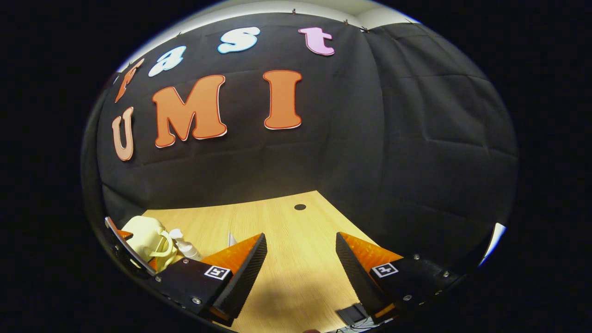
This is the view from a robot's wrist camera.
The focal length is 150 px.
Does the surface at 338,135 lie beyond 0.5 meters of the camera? Yes
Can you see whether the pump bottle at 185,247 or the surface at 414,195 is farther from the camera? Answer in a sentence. Between the pump bottle at 185,247 and the surface at 414,195, the one lying at greater depth is the surface at 414,195.
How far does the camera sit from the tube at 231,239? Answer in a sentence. The tube at 231,239 lies at roughly 26.1 centimeters from the camera.
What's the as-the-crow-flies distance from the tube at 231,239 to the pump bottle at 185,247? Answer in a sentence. The real-world distance between the tube at 231,239 and the pump bottle at 185,247 is approximately 14.0 centimeters.
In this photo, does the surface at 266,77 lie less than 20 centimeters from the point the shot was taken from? No
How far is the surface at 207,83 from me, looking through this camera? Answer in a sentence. The surface at 207,83 has a depth from the camera of 40.6 centimeters.
